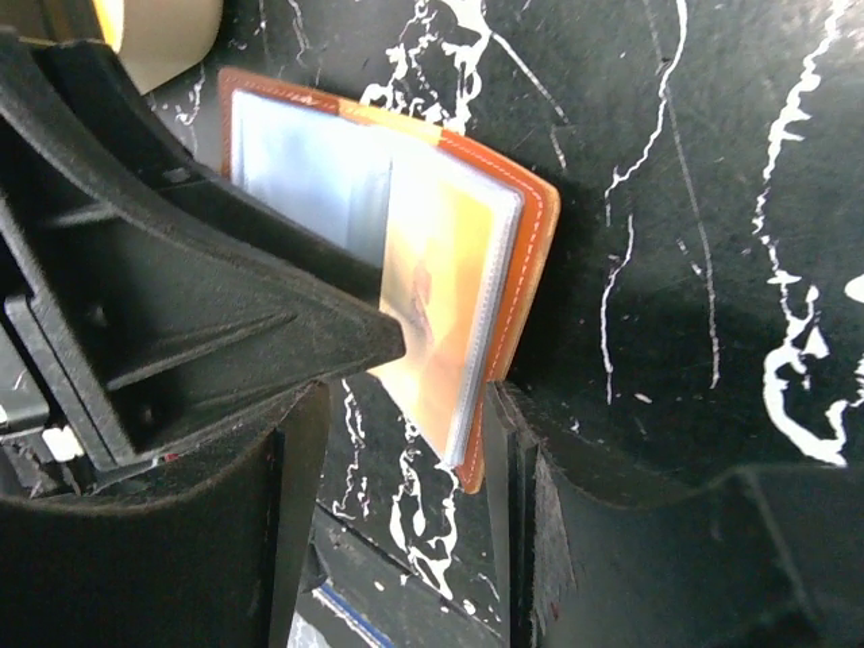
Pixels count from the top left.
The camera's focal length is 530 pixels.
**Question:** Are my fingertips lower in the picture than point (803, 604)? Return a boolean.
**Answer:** False.

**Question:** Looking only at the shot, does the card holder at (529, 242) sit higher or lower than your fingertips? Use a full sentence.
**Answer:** The card holder at (529, 242) is higher in the shot.

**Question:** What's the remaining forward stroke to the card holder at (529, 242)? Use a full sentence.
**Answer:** Measured along the approach axis, the fingertips are short of the card holder at (529, 242) by 19 mm.

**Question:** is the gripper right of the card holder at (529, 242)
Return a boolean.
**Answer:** false

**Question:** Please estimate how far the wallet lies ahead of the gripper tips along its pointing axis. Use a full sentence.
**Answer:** Along the tool axis, the wallet sits beyond the tool tip by 47 mm.

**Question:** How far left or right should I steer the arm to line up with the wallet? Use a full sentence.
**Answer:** For the fingers to line up with the wallet, the hand should shift 6 mm to the right.

